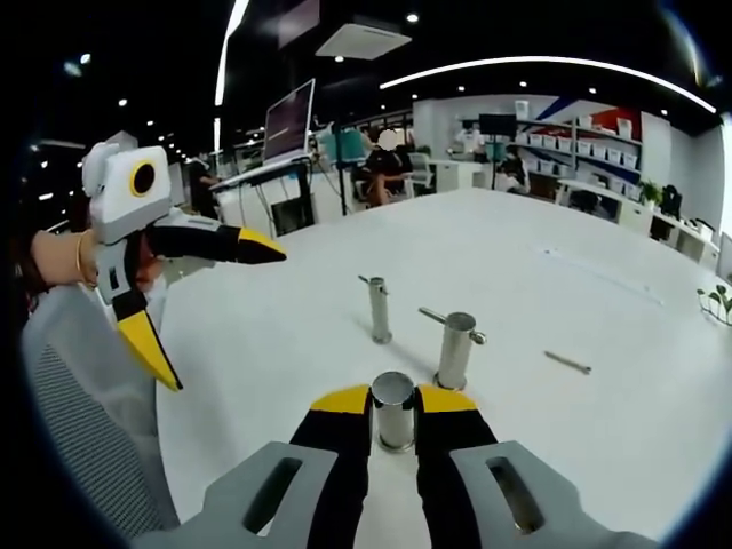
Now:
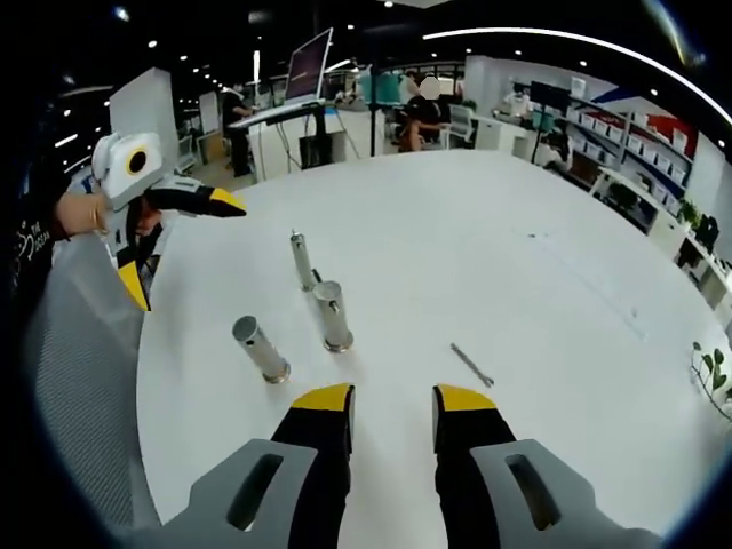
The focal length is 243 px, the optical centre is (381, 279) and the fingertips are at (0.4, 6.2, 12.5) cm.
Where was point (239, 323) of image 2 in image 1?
[380, 380]
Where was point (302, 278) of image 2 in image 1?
[375, 330]
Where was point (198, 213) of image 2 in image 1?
[220, 260]
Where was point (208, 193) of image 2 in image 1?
[235, 233]
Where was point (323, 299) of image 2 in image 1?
[457, 332]
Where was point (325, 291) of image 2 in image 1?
[462, 322]
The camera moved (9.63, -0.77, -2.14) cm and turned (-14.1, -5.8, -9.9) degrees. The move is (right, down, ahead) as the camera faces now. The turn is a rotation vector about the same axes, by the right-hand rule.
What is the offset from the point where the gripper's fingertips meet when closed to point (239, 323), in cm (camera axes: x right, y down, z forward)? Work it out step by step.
Match in image 1: (380, 380)
Lens distortion: too large to triangulate
Estimated depth ≈ 13.6 cm
Right of the camera ≈ -9.2 cm
Down from the camera ≈ 2.8 cm
From the fingertips = (right, down, depth) - fingertips = (-9.2, 2.8, 13.6) - (0.4, 6.2, 12.5) = (-9.6, -3.4, 1.1) cm
Between the fingers? no
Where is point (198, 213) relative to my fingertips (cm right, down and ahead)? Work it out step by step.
Match in image 1: (220, 260)
Lens distortion: too large to triangulate
Estimated depth ≈ 20.6 cm
Right of the camera ≈ -20.3 cm
Down from the camera ≈ -7.4 cm
From the fingertips = (right, down, depth) - fingertips = (-20.3, -7.4, 20.6) - (0.4, 6.2, 12.5) = (-20.7, -13.6, 8.1) cm
Between the fingers? no
